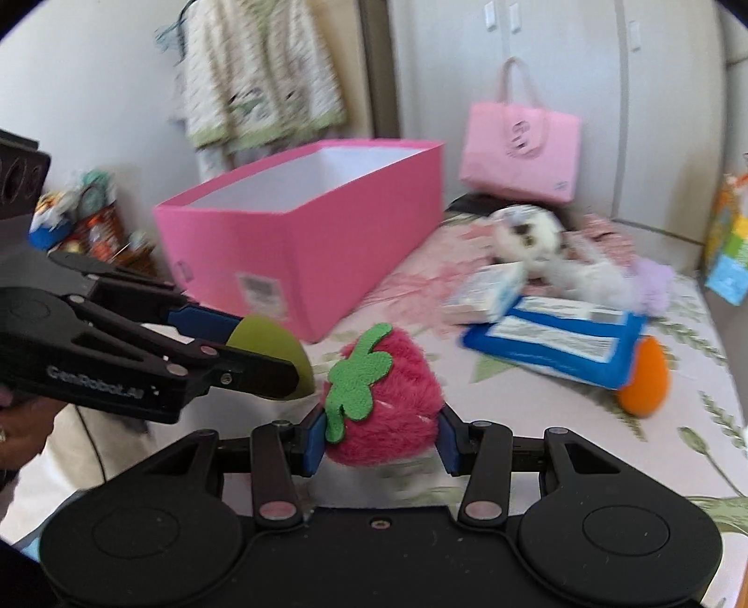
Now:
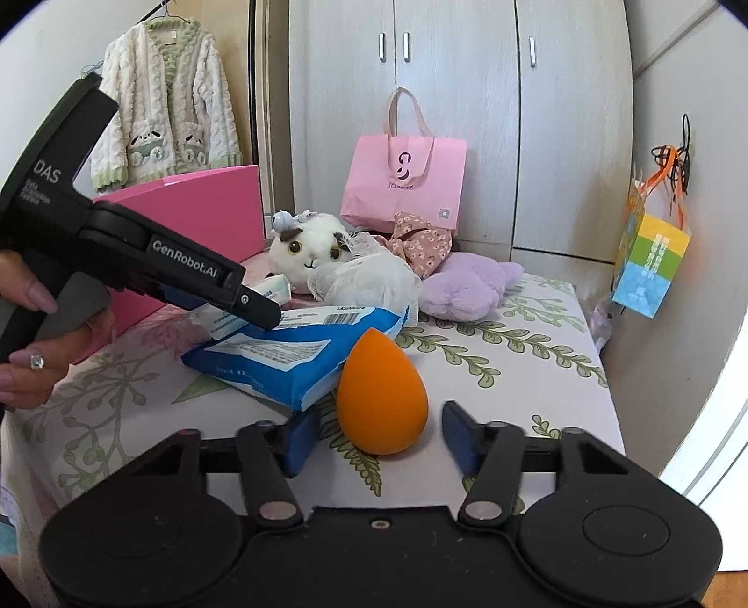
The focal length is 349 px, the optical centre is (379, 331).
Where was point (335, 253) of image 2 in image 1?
[559, 249]
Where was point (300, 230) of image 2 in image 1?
[529, 226]
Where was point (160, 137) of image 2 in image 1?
[260, 95]
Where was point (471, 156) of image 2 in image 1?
[580, 131]
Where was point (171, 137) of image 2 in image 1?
[271, 95]
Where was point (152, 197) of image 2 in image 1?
[382, 176]
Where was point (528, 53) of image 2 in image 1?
[630, 37]
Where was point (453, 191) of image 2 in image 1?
[568, 166]
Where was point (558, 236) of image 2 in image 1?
[655, 215]
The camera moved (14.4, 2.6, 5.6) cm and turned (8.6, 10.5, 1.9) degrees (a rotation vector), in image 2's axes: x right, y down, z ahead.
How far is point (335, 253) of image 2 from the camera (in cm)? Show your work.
In image 1: (559, 249)
Lens distortion: too large to triangulate
Depth by eye ≈ 26.3 cm
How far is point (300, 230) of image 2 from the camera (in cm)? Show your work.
In image 1: (529, 226)
Lens distortion: too large to triangulate
Depth by eye ≈ 26.6 cm
